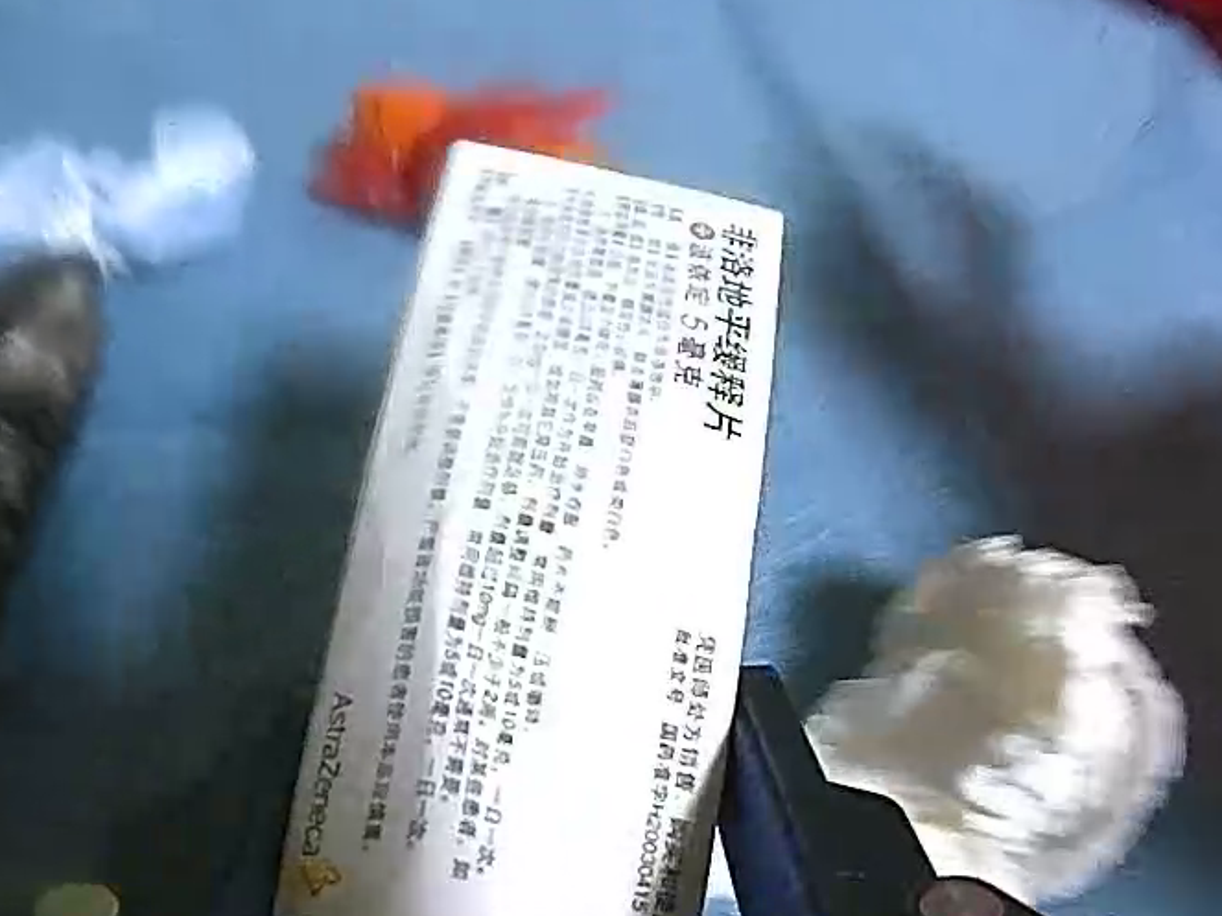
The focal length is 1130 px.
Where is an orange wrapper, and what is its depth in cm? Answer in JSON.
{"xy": [393, 139], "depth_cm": 26.0}
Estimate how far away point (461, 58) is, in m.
0.32
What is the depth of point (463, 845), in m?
0.10
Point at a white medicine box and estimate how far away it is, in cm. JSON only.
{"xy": [563, 620], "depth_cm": 11.0}
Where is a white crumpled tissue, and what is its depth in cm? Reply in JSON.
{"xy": [1023, 730], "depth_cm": 14.3}
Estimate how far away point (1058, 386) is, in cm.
24.3
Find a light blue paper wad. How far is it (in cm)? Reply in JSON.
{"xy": [120, 205], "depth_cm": 25.1}
